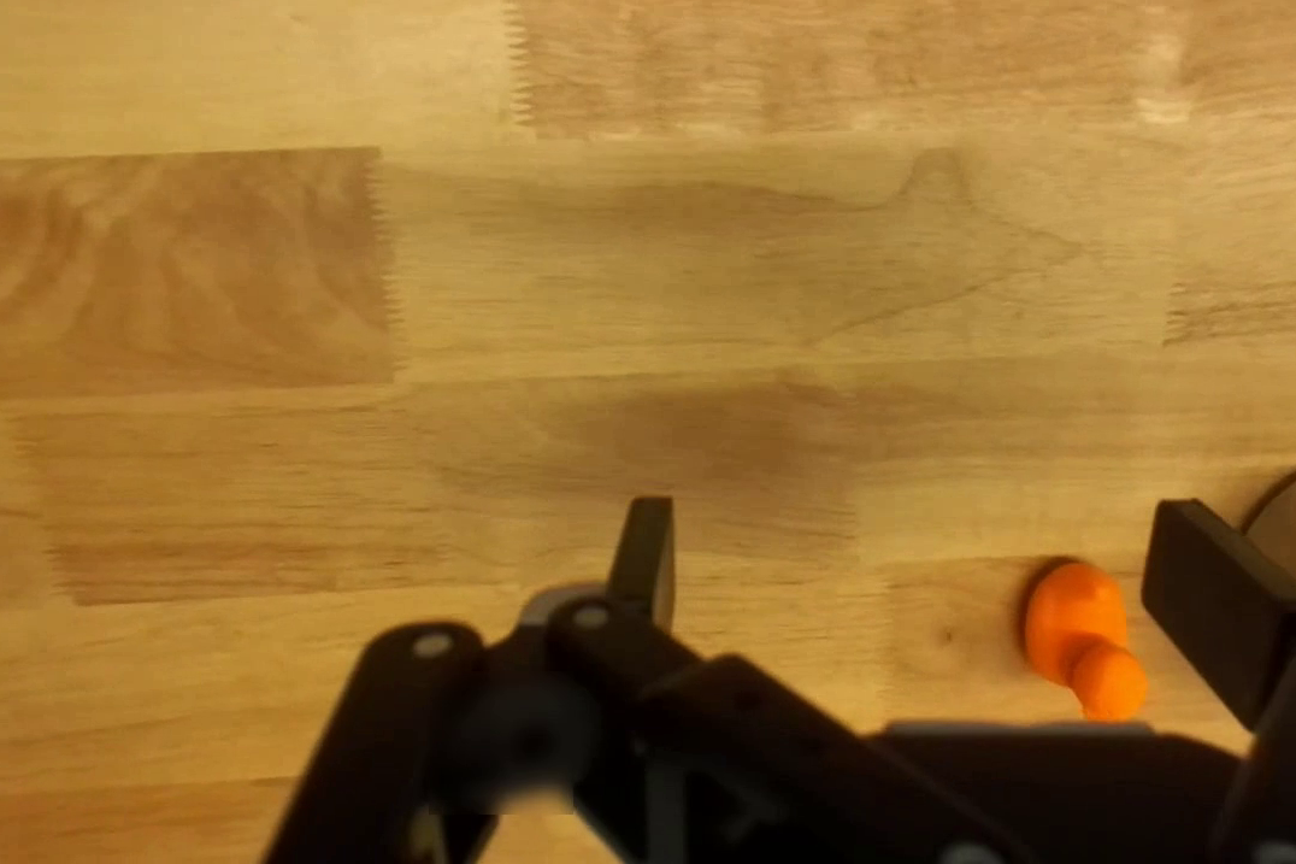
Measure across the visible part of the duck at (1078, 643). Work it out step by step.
True size ≈ 3.8 cm
Endpoints: (1025, 659), (1127, 630)
Size in the image = sqrt((1127 - 1025)^2 + (659 - 630)^2) = 106 px
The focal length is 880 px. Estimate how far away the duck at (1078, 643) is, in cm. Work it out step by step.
Depth = focal length * true size / size in the image = 880 * 3.8 / 106 = 31.5 cm
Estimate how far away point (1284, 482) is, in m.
0.34
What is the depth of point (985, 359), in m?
0.32
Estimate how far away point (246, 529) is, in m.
0.32
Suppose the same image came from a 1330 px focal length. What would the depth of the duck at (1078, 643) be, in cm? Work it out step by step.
Depth = focal length * true size / size in the image = 1330 * 3.8 / 106 = 47.7 cm
